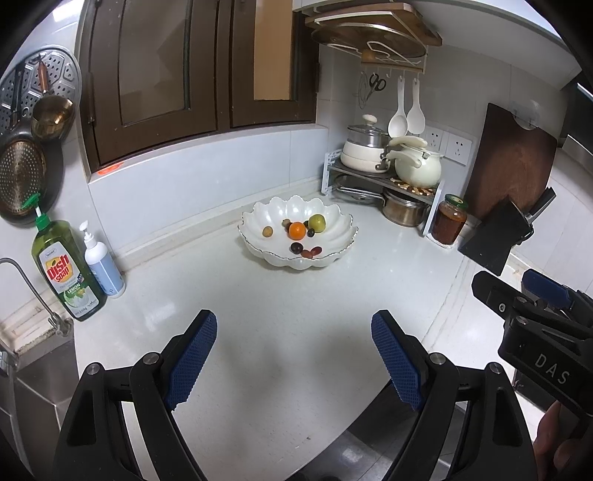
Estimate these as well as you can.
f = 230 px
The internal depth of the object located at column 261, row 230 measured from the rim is 5.8 centimetres.
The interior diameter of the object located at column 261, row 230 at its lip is 26.5 centimetres.
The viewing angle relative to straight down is 55°.
